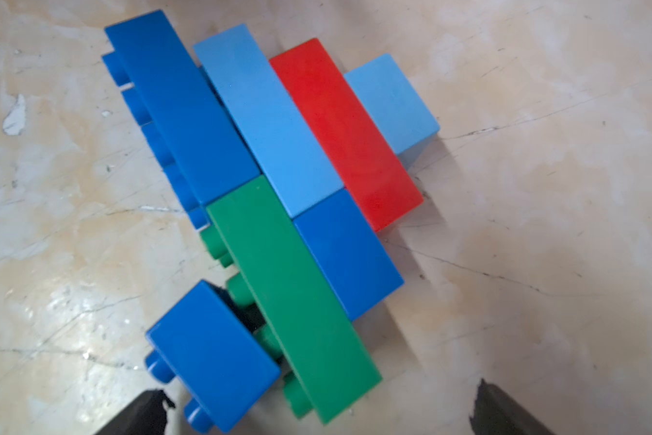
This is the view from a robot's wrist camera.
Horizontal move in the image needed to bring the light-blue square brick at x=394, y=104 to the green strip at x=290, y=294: left.
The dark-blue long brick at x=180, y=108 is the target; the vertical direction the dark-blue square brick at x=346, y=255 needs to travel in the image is up.
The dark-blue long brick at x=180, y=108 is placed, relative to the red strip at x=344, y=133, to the left in this shot.
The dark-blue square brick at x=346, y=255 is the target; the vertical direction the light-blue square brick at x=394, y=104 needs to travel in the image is down.
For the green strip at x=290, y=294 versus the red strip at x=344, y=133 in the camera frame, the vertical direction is down.
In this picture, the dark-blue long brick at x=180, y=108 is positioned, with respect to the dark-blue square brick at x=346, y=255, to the left.
